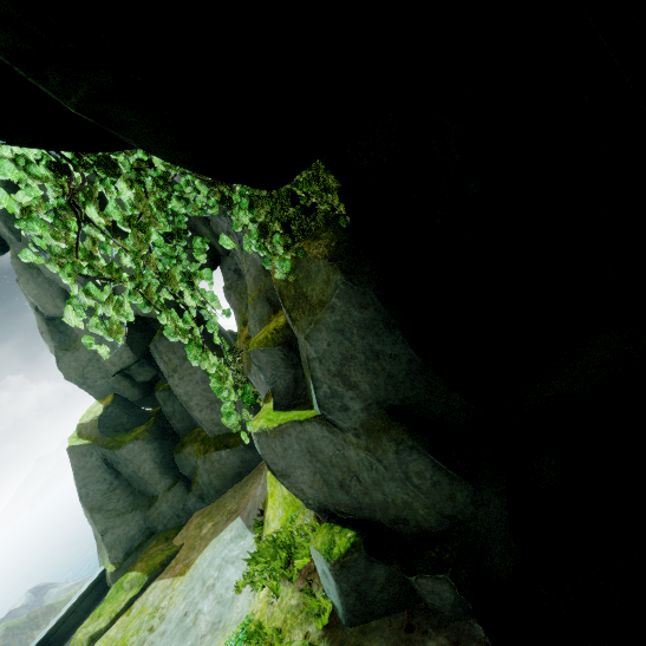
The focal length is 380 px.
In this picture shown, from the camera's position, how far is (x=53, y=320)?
1706 centimetres

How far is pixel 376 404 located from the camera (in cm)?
503

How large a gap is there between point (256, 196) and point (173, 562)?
1344cm

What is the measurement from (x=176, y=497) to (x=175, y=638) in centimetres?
754

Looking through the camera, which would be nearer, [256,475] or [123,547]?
[256,475]

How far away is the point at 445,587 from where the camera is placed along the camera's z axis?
4624 millimetres

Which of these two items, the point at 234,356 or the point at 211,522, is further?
the point at 211,522

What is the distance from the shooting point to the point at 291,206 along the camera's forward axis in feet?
21.3

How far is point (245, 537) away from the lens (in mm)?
11112

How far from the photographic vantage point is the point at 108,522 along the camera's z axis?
1591cm

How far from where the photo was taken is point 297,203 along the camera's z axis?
21.1 ft

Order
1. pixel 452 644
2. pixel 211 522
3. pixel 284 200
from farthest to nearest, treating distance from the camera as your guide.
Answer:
pixel 211 522 > pixel 284 200 > pixel 452 644

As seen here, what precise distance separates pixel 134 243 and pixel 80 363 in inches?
660

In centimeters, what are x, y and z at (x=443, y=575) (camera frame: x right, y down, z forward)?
(144, 300, 458)

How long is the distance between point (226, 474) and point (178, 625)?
5.79 m

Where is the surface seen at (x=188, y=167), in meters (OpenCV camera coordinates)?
(-0.78, -0.90, 2.16)

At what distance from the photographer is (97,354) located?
55.3 feet

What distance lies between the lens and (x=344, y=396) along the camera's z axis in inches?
200

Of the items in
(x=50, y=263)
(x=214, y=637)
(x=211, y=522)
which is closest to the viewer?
(x=50, y=263)

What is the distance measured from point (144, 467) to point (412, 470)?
15079 millimetres

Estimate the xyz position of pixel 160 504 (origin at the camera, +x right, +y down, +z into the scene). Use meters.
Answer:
(-6.88, 7.65, 16.45)

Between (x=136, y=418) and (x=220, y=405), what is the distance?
4.90 m

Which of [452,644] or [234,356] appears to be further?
[234,356]
